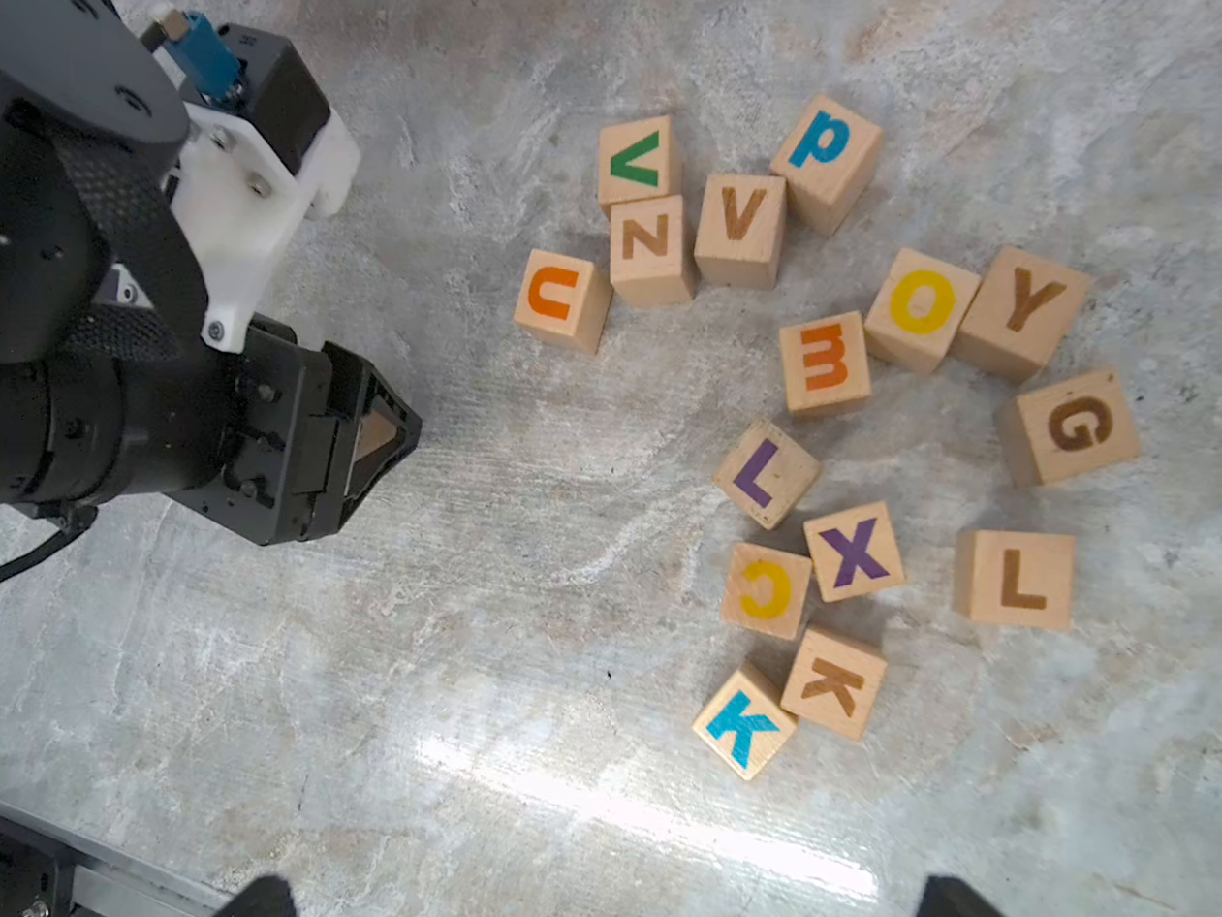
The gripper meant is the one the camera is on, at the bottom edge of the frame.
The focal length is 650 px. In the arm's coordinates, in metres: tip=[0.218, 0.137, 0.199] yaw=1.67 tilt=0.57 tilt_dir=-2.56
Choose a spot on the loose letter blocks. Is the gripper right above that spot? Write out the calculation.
Loose letter blocks: at (826, 363)
Spot straight below the gripper: (742, 700)
Gap right in the picture ≈ 0.031 m
Gap up in the picture ≈ 0.118 m
Picture right, in the arm's axes = (cos(yaw), sin(yaw)) = (cos(1.67), sin(1.67)) = (-0.099, 0.995)
Picture up, in the arm's axes = (-sin(yaw), cos(yaw)) = (-0.995, -0.099)
Move = gap right × picture right + gap up × picture up = 0.031 × (-0.099, 0.995) + 0.118 × (-0.995, -0.099) = (-0.120, 0.019) m
Goal = tip + move = (0.218, 0.137) + (-0.120, 0.019) = (0.098, 0.156) m
Distance to move = √((-0.120)² + 0.019²) = 0.121 m
Lined up (within 0.02 m)? 0.121 ≥ 0.02, so no
